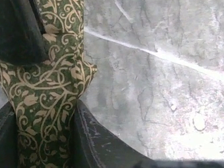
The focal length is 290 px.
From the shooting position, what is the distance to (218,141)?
0.163 metres

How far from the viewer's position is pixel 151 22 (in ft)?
0.505

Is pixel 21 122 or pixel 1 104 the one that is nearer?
pixel 21 122

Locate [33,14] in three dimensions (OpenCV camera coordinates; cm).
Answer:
(-2.9, -2.6, 10.2)

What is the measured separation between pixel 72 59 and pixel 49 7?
0.083ft

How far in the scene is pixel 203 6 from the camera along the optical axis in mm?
156

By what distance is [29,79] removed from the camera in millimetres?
119

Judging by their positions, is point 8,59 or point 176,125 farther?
point 176,125

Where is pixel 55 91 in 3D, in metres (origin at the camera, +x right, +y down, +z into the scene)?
(-0.025, 0.003, 0.123)

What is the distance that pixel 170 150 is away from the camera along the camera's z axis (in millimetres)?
161

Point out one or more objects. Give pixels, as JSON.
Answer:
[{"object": "tie", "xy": [45, 90]}]

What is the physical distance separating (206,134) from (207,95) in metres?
0.020

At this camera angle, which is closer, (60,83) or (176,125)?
(60,83)

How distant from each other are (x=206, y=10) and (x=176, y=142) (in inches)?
2.79

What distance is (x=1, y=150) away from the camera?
7.9 cm

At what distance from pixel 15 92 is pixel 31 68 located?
0.012 m

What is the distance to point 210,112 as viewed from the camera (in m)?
0.161

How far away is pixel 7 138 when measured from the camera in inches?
3.44
